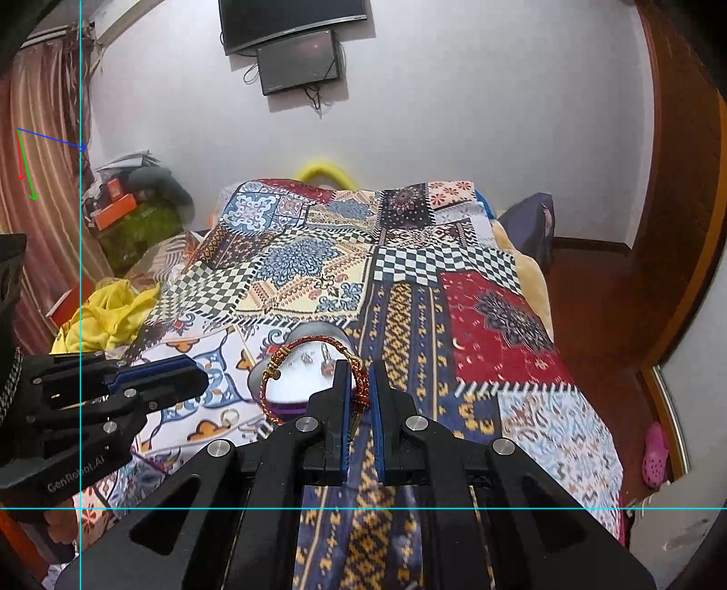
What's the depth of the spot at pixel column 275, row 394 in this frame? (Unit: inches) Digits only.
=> 8.7
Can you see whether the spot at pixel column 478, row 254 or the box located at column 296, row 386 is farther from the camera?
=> spot at pixel column 478, row 254
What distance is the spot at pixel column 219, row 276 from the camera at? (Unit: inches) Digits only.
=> 16.4
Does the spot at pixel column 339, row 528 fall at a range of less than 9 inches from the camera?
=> yes
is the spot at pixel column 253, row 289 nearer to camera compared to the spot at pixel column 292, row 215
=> yes
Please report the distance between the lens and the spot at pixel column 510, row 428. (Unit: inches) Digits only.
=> 6.8
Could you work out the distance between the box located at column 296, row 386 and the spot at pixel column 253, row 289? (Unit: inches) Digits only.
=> 7.8
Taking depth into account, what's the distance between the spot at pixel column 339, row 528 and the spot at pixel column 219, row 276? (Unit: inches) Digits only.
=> 15.6
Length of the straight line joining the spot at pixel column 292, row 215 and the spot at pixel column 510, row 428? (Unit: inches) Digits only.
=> 24.6
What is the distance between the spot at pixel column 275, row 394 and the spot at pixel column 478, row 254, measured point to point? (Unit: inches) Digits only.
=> 14.8
